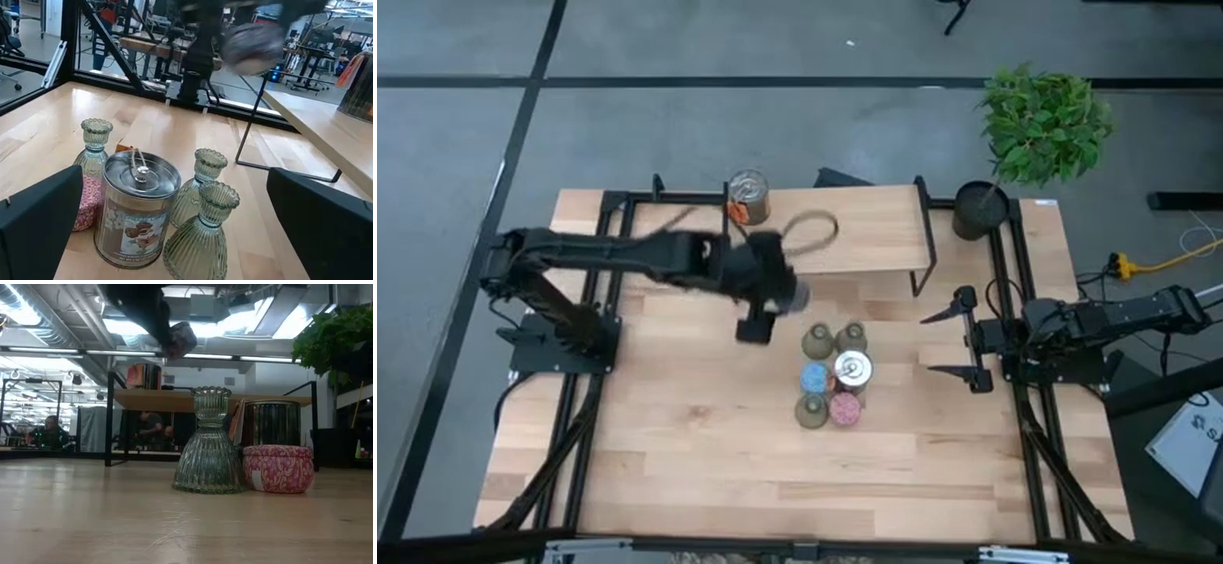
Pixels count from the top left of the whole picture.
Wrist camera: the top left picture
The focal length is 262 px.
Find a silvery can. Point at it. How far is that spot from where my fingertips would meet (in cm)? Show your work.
Where the fingertips would meet: at (178, 179), depth ≈ 10.9 cm
Silvery can: at (137, 208), depth ≈ 21.6 cm
Forward = object depth - fingertip depth = 21.6 - 10.9 = 10.7 cm
Right of the fingertips ≈ -2.4 cm
Down from the fingertips ≈ 4.2 cm
Distance = √(forward² + right² + down²) = √(10.7² + (-2.4)² + 4.2²) = 11.7 cm
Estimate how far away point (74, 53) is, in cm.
72.8
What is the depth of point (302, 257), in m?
0.086
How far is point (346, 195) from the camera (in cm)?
7.9
